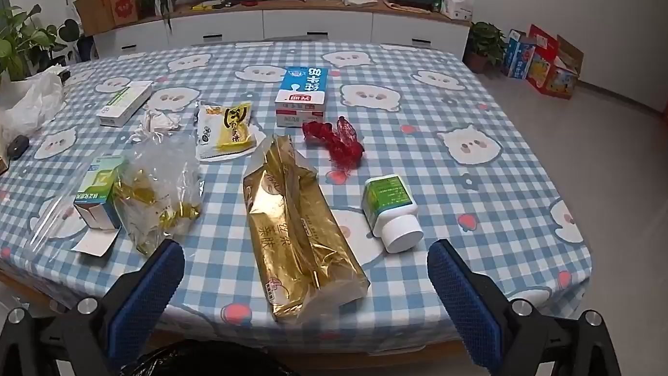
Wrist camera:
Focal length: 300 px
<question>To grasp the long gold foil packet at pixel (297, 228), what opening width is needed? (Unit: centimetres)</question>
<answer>7.9</answer>
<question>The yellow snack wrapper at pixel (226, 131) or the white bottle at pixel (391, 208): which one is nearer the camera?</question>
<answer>white bottle</answer>
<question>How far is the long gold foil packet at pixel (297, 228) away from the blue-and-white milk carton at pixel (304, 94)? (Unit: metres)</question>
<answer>0.233</answer>
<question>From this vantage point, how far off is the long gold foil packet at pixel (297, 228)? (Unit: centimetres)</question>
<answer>21.2</answer>
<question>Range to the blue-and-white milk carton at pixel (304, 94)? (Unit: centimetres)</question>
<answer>40.0</answer>
